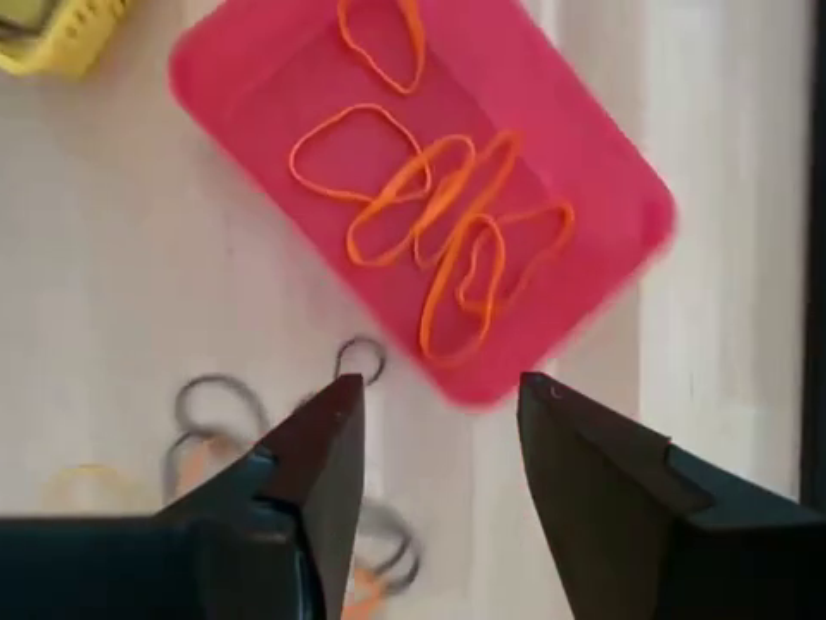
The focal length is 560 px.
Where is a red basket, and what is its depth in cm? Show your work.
Position in the image: (269, 74)
Endpoints: (311, 244), (543, 36)
Apparent size = sqrt((543 - 311)**2 + (244 - 36)**2) = 312 px
Real size ~ 13.8 cm
Depth = focal length * real size / apparent size = 560 * 13.8 / 312 = 24.8 cm
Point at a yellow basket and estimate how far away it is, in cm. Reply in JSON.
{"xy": [62, 50], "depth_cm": 21.6}
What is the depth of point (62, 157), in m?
0.264
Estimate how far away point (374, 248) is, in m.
0.281
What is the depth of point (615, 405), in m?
0.302
